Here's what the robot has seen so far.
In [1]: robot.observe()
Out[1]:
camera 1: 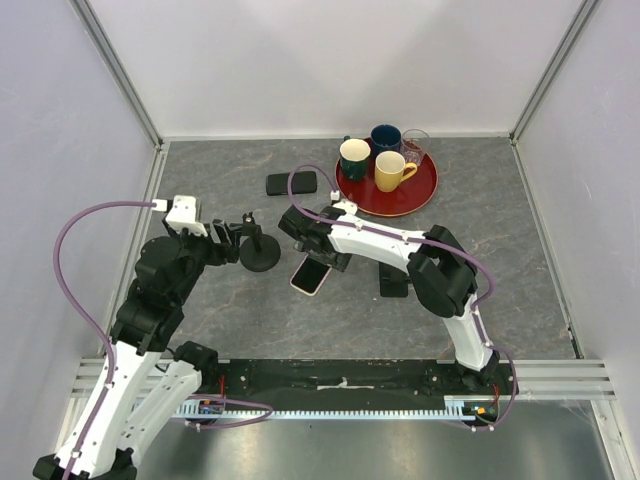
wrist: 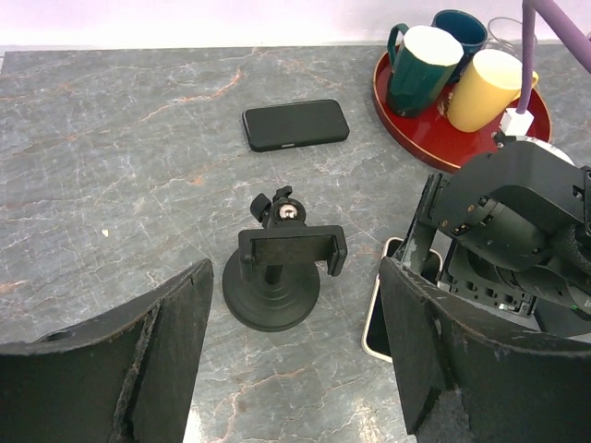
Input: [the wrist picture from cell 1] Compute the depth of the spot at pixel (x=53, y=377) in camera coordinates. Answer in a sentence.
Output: Along the camera's viewing axis, the spot at pixel (x=53, y=377) is 5.3 centimetres out.
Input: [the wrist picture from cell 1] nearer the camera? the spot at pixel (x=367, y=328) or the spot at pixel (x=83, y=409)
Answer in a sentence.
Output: Of the two, the spot at pixel (x=367, y=328) and the spot at pixel (x=83, y=409), the one nearest the camera is the spot at pixel (x=83, y=409).
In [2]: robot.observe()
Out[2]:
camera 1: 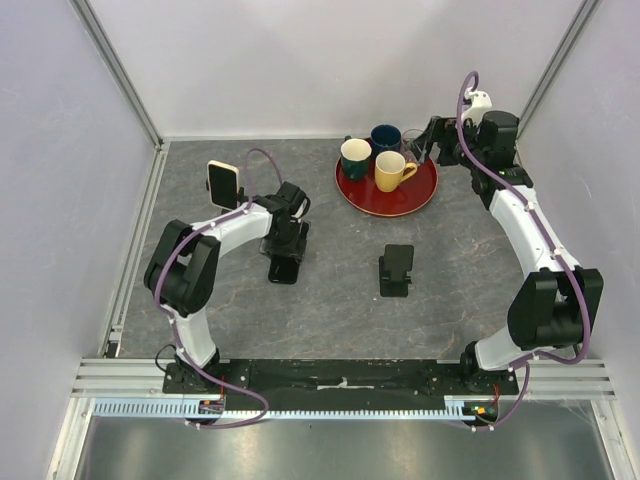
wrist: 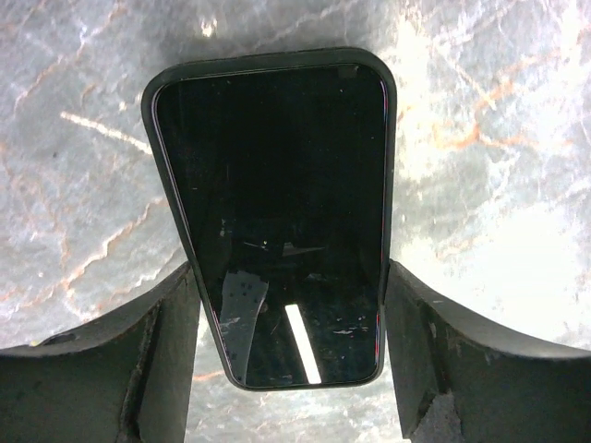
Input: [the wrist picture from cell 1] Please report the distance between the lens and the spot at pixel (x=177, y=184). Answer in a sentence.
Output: The z-distance from the camera to the spot at pixel (x=177, y=184) is 46.9 centimetres.
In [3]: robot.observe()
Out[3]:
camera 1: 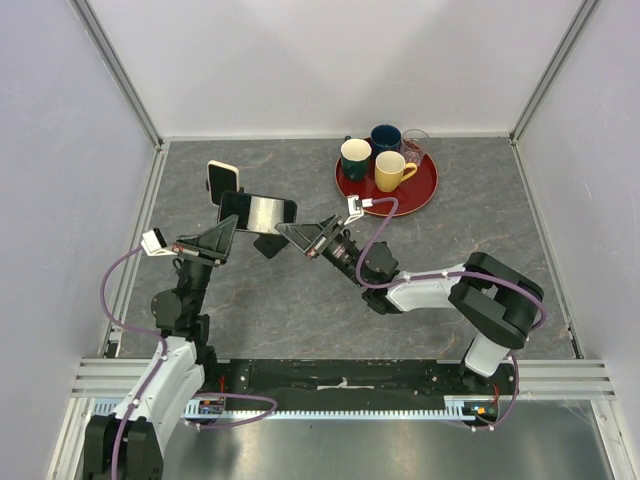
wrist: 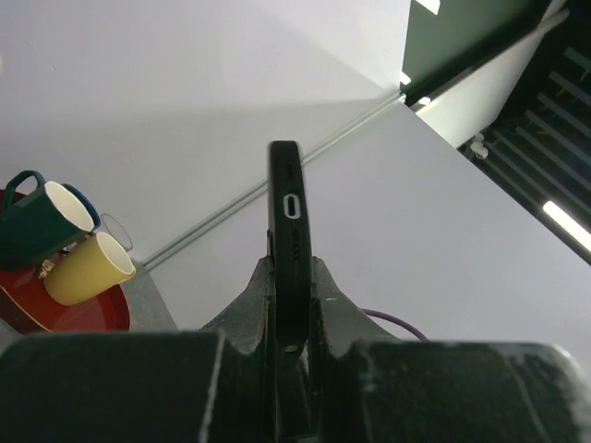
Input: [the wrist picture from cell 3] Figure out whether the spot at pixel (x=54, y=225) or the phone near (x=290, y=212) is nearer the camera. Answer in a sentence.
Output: The nearer to the camera, of the phone near (x=290, y=212) and the spot at pixel (x=54, y=225), is the phone near (x=290, y=212).
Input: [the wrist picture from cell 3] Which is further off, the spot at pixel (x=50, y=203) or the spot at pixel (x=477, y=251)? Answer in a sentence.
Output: Ranking the spot at pixel (x=50, y=203) and the spot at pixel (x=477, y=251) by depth, the farther comes out as the spot at pixel (x=477, y=251).
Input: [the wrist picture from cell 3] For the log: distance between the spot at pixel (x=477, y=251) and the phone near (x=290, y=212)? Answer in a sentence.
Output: The actual distance between the spot at pixel (x=477, y=251) and the phone near (x=290, y=212) is close to 90.6 centimetres.
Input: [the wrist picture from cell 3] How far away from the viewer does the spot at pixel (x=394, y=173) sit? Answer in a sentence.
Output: Measured from the camera, the spot at pixel (x=394, y=173) is 103.0 centimetres away.
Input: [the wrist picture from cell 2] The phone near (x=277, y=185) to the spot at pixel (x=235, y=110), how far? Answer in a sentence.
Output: The actual distance between the phone near (x=277, y=185) and the spot at pixel (x=235, y=110) is close to 2.7 centimetres.
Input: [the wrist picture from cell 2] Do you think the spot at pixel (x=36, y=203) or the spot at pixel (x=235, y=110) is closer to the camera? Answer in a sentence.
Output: Between the spot at pixel (x=235, y=110) and the spot at pixel (x=36, y=203), the nearer to the camera turns out to be the spot at pixel (x=235, y=110).
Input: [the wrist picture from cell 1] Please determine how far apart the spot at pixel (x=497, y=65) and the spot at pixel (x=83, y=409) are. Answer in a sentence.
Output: The vector from the spot at pixel (x=497, y=65) to the spot at pixel (x=83, y=409) has a length of 60.1 centimetres.
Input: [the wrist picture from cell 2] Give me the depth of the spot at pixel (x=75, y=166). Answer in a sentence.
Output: The camera sees the spot at pixel (x=75, y=166) at a depth of 12.9 centimetres.
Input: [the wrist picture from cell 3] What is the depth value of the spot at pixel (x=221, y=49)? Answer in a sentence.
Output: From where the picture was taken, the spot at pixel (x=221, y=49) is about 67.9 centimetres away.
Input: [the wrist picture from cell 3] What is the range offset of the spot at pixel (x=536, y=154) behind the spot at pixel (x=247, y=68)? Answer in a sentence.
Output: With the spot at pixel (x=247, y=68) set to zero depth, the spot at pixel (x=536, y=154) sits at 192.8 centimetres.
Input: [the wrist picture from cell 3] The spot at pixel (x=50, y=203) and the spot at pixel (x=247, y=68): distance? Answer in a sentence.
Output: The distance from the spot at pixel (x=50, y=203) to the spot at pixel (x=247, y=68) is 46.9 centimetres.
